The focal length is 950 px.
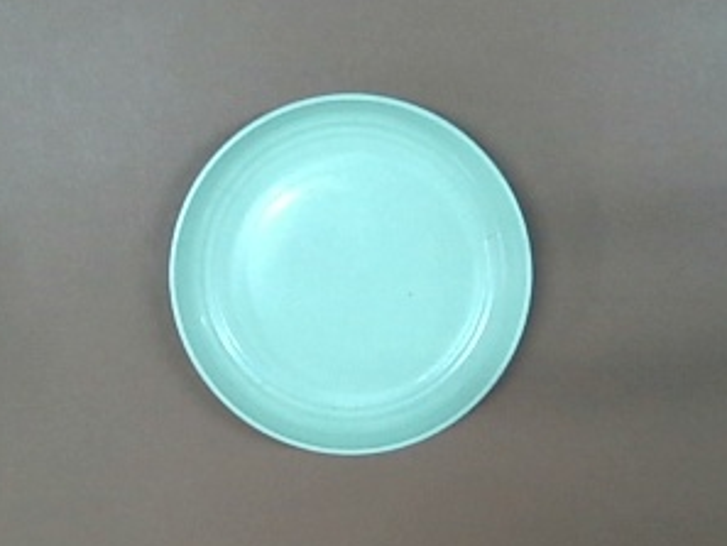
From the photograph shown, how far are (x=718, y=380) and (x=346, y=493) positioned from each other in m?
0.232

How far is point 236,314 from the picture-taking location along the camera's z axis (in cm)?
54.2

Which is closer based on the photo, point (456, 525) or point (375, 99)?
point (375, 99)

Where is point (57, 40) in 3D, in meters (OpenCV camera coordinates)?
(-0.167, -0.126, 0.530)

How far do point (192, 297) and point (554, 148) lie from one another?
21.9 cm

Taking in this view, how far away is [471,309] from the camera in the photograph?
0.544 metres

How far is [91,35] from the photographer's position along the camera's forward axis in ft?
1.741

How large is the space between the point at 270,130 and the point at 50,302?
0.537 ft

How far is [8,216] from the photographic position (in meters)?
0.542

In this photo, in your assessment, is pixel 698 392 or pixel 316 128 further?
pixel 698 392

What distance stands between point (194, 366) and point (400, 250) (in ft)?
0.435

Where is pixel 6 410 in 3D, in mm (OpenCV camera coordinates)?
(-213, 82, 556)

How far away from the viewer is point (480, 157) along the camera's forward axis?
1.693ft

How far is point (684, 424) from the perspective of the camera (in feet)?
1.852

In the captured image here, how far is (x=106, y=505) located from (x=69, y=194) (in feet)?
0.614

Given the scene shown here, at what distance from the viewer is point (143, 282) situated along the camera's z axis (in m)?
0.548

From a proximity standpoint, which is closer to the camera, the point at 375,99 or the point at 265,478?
the point at 375,99

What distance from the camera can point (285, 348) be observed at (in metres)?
0.549

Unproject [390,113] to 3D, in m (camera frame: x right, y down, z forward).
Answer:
(0.014, -0.084, 0.520)

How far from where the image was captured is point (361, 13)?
1.745 feet

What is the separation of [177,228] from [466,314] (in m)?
0.169
